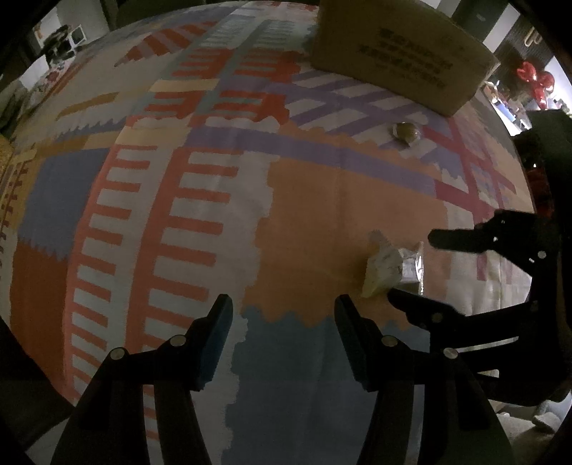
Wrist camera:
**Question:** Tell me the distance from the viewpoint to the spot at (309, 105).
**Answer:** 200 mm.

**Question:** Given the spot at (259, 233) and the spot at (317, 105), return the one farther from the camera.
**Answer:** The spot at (317, 105).

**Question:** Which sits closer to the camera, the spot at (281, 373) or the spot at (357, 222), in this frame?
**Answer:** The spot at (281, 373).

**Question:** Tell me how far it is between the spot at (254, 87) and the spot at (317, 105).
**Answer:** 75 mm.

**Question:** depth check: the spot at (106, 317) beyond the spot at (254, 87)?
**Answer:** No.

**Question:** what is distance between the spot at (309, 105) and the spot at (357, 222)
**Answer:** 136 mm.

